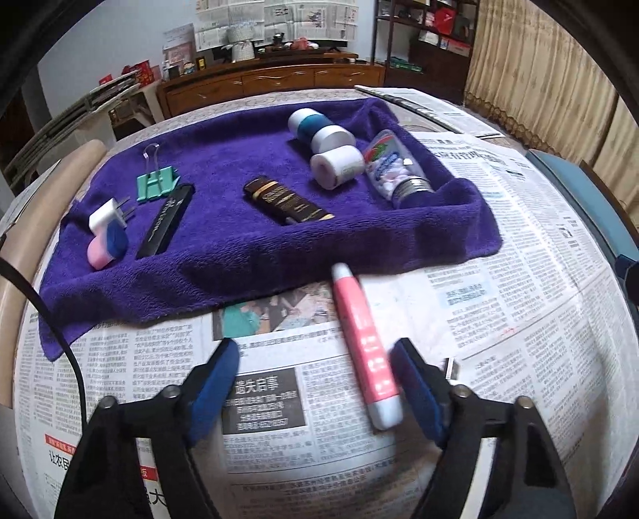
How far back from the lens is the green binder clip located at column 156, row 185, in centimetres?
Approximately 18.2 centimetres.
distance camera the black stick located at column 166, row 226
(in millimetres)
The camera is 153 millimetres from the black stick located at column 166, row 226.
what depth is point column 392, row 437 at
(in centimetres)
That's 9.5 centimetres.
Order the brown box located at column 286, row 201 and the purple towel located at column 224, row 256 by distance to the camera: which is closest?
The purple towel, it seems.
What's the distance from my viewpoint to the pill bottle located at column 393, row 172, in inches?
Around 6.1 inches.
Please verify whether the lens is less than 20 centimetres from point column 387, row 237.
yes
